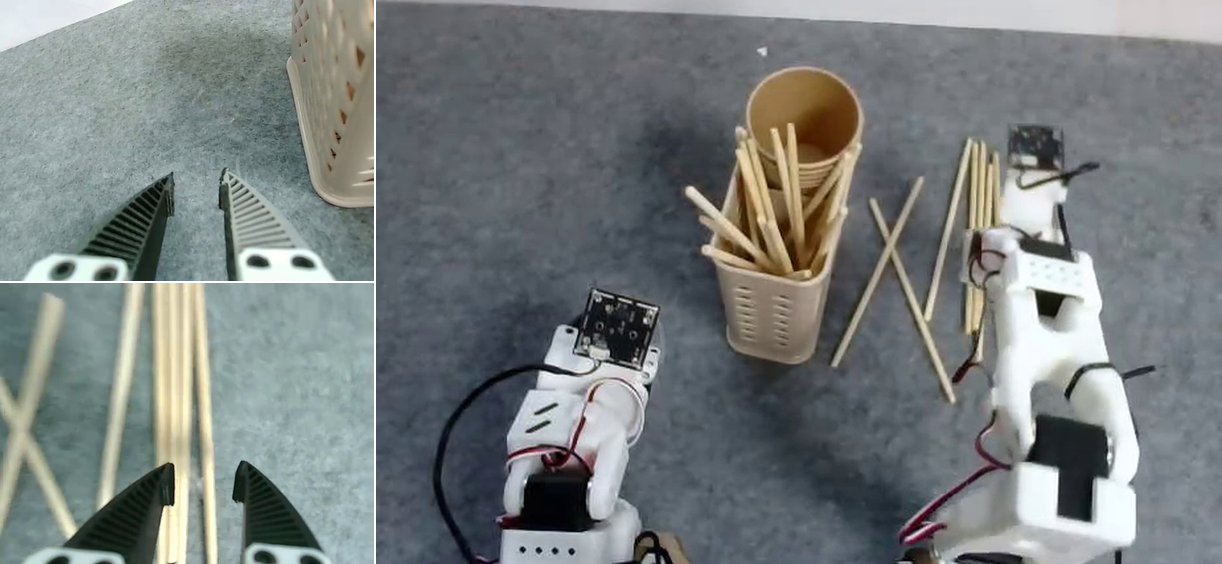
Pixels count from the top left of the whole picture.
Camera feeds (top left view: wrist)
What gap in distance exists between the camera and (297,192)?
0.169m

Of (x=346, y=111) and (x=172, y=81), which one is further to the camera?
(x=172, y=81)

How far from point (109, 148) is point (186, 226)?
105 millimetres

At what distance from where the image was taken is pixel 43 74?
13.27 inches

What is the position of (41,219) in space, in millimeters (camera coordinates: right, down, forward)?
(-120, 65, 219)

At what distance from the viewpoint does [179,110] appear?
237 millimetres

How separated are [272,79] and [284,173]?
3.41 inches

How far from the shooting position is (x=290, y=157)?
0.601ft

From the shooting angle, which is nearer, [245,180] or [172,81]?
[245,180]

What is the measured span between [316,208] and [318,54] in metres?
0.089

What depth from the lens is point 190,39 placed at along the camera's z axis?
287 millimetres

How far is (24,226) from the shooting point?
0.723ft

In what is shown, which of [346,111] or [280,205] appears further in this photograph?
[280,205]

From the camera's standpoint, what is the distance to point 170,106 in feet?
0.796

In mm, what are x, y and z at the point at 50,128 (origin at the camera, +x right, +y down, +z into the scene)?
(-142, -12, 276)

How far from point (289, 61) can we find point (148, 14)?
208 millimetres

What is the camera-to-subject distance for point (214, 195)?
0.185m
